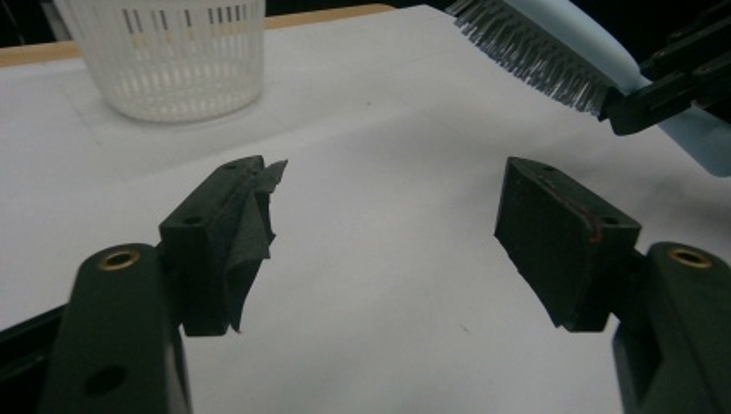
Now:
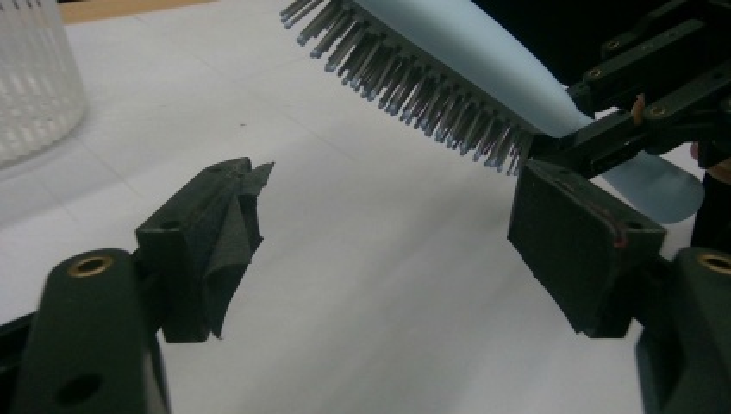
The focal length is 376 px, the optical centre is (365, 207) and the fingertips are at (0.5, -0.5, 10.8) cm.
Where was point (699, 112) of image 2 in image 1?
out of view
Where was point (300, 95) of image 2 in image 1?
[412, 85]
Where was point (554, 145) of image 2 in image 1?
[622, 100]
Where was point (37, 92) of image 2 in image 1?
[228, 75]
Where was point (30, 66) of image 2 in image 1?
[225, 58]
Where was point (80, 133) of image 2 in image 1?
[259, 101]
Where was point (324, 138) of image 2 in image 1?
[431, 116]
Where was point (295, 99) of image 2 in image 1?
[408, 87]
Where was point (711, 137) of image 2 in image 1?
out of view
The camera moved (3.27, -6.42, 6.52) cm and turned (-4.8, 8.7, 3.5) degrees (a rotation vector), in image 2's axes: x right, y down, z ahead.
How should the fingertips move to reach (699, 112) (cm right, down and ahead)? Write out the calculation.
In image 1: out of view, so can't triangulate
Estimated depth ≈ 14.1 cm
Right of the camera = (x - centre x) · depth / focal length = (699 - 365) · 14.1 / 376 = 12.5 cm
Down from the camera = (y - centre y) · depth / focal length = (112 - 207) · 14.1 / 376 = -3.6 cm
From the fingertips = (right, down, depth) - fingertips = (12.5, -3.6, 14.1) - (0.5, -0.5, 10.8) = (12.0, -3.1, 3.3) cm
If I closed now, would that point be between the fingertips? no
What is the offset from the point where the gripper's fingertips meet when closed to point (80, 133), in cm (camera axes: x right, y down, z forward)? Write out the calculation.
In image 1: (259, 101)
Lens distortion: small
Corrected for the turn = (259, 101) rotated by (4.8, -8.7, -3.5) degrees = (182, 68)
Disparity in x = 182 - 80 = 102 px
Pixels from centre = 182 - 365 = -183 px
Depth = (focal length · move right - pixels from centre · move ahead) / disparity = (376 · 3.27 - (-183) · 6.52) / 102 = (1229.52 - (-1193.16)) / 102 = 2422.68 / 102 = 23.8 cm
Right of the camera ≈ -18.4 cm
Down from the camera ≈ -4.7 cm
From the fingertips = (right, down, depth) - fingertips = (-18.4, -4.7, 23.8) - (0.5, -0.5, 10.8) = (-18.9, -4.2, 13.0) cm
If I closed now, would that point be between the fingertips? no
